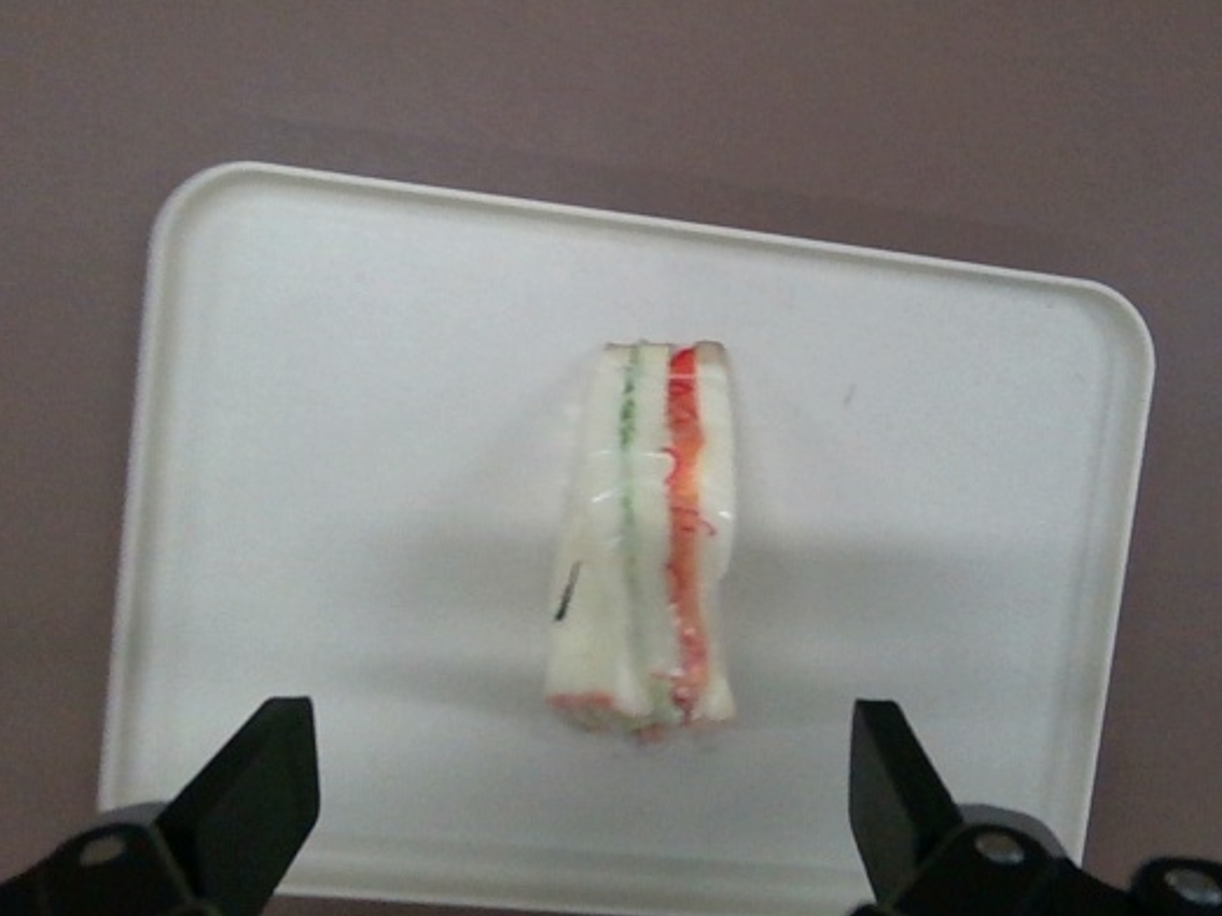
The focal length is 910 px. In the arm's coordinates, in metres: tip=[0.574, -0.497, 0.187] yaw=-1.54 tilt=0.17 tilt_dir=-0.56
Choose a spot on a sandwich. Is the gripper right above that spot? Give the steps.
Sandwich: pixel (648, 543)
Spot straight below the gripper: (579, 568)
Error right in the picture: about 0.023 m
Error up in the picture: about 0.009 m
Picture right, in the arm's axes = (cos(yaw), sin(yaw)) = (cos(-1.54), sin(-1.54)) = (0.031, -1.000)
Picture up, in the arm's axes = (-sin(yaw), cos(yaw)) = (1.000, 0.031)
Move = error right * picture right + error up * picture up = 0.023 * (0.031, -1.000) + 0.009 * (1.000, 0.031) = (0.010, -0.023) m
Goal = tip + move = (0.574, -0.497) + (0.010, -0.023) = (0.584, -0.520) m
Length of the move = sqrt(0.010^2 + (-0.023)^2) = 0.025 m
Lined up (within 0.02 m)? 0.025 >= 0.02, so no
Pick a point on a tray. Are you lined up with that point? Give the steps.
Tray: pixel (325, 459)
Spot straight below the gripper: (579, 568)
Error right in the picture: about -0.092 m
Error up in the picture: about 0.036 m
Picture right, in the arm's axes = (cos(yaw), sin(yaw)) = (cos(-1.54), sin(-1.54)) = (0.031, -1.000)
Picture up, in the arm's axes = (-sin(yaw), cos(yaw)) = (1.000, 0.031)
Move = error right * picture right + error up * picture up = -0.092 * (0.031, -1.000) + 0.036 * (1.000, 0.031) = (0.033, 0.093) m
Goal = tip + move = (0.574, -0.497) + (0.033, 0.093) = (0.607, -0.404) m
Length of the move = sqrt(0.033^2 + 0.093^2) = 0.099 m
Lined up (within 0.02 m)? 0.099 >= 0.02, so no
